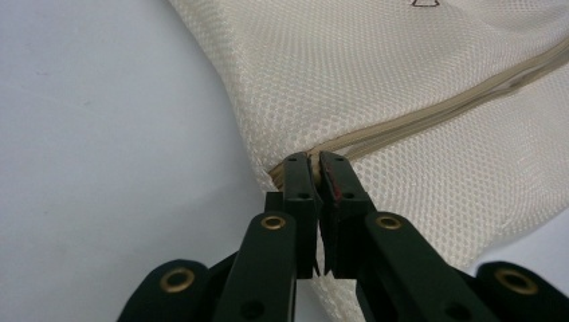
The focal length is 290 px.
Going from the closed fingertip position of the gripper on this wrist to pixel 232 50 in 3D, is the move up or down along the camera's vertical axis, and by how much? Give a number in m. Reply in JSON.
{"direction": "up", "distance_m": 0.072}

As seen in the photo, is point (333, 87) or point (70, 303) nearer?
point (70, 303)

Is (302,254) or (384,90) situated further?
(384,90)

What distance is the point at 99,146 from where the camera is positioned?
153 millimetres

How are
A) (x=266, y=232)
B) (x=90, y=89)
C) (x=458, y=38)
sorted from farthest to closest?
(x=458, y=38), (x=90, y=89), (x=266, y=232)

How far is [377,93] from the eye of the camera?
18.3 centimetres

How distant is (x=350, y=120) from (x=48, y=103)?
0.167 metres

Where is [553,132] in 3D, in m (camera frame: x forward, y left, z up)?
(0.226, -0.210, 0.023)

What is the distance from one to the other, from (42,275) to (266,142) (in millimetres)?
113

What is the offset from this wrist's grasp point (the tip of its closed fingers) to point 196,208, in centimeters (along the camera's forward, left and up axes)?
(3.4, 5.4, -1.7)

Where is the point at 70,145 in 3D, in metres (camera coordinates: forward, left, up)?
(0.150, 0.111, 0.008)

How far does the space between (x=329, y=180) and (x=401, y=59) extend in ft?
0.515

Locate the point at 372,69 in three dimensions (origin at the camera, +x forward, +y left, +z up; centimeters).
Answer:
(19.7, -6.0, 6.3)

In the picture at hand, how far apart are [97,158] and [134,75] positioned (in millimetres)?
58

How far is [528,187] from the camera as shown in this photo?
0.190 m

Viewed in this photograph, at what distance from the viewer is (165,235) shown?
0.140 meters

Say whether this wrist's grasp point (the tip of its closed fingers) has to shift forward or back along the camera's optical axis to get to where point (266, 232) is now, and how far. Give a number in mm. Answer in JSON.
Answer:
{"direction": "back", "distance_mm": 45}

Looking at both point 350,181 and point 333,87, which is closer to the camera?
point 350,181

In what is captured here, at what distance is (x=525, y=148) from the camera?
0.680 feet

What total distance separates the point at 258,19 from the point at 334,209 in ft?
0.540

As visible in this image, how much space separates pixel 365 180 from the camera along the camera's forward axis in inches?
6.06

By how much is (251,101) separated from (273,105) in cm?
1.2

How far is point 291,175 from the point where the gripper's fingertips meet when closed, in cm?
2.1

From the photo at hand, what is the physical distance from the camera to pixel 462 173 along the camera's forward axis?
0.587ft

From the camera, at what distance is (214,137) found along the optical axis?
16.8 cm

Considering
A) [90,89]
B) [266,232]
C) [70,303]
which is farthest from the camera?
[90,89]

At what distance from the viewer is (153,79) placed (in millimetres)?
178
